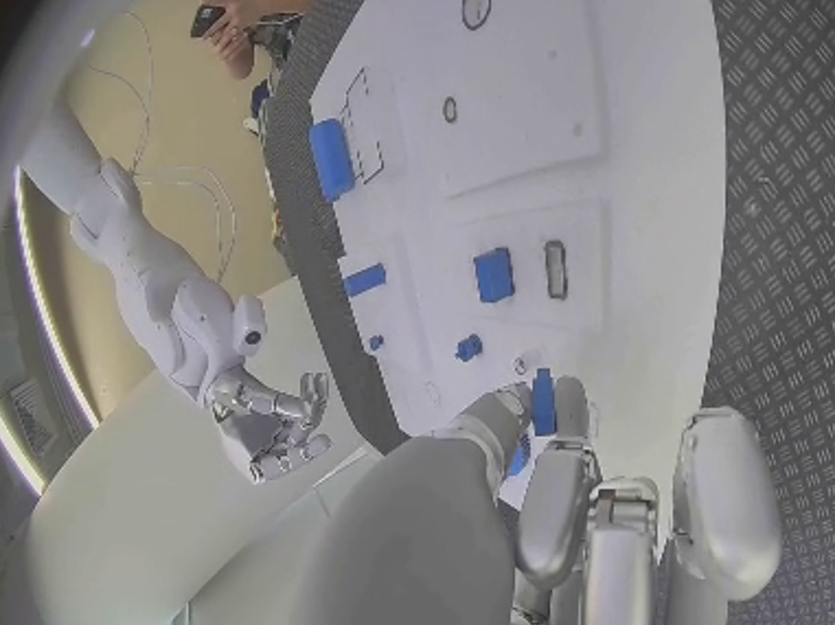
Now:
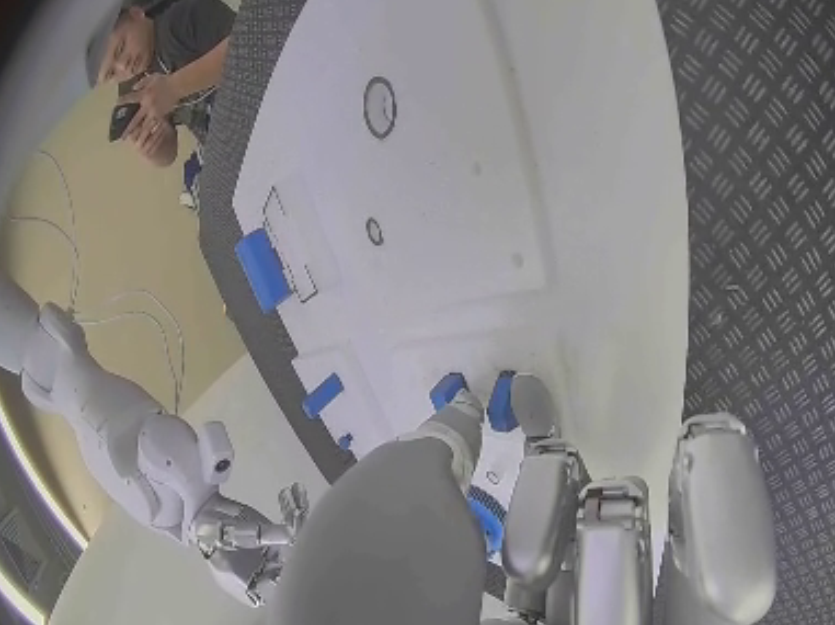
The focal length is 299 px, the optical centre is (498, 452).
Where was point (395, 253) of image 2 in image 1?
[465, 130]
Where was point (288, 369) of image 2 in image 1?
[331, 276]
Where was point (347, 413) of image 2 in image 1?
[383, 308]
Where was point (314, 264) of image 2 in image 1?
[385, 142]
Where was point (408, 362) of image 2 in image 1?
[457, 244]
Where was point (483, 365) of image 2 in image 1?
[530, 241]
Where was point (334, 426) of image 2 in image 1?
[365, 325]
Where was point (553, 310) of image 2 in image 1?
[605, 181]
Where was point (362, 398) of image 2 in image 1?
[402, 291]
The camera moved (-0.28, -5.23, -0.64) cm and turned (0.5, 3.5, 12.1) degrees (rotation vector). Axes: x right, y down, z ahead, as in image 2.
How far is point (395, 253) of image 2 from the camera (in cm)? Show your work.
Match in image 1: (465, 130)
Lens distortion: too large to triangulate
Estimated depth ≈ 13.2 cm
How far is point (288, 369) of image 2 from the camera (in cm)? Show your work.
Match in image 1: (331, 276)
Lens distortion: too large to triangulate
Estimated depth ≈ 37.8 cm
